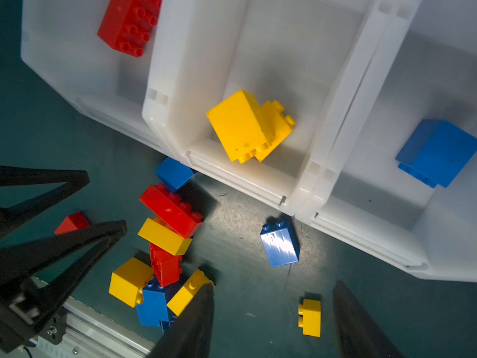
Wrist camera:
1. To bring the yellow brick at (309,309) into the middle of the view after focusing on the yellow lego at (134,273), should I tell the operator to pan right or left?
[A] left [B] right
B
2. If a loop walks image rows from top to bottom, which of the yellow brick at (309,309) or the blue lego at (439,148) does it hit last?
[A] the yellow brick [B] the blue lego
A
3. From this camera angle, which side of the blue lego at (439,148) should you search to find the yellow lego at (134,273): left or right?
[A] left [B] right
A
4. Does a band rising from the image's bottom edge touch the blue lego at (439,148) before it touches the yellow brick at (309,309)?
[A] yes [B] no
B
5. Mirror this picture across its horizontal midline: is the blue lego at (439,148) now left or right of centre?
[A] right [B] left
A
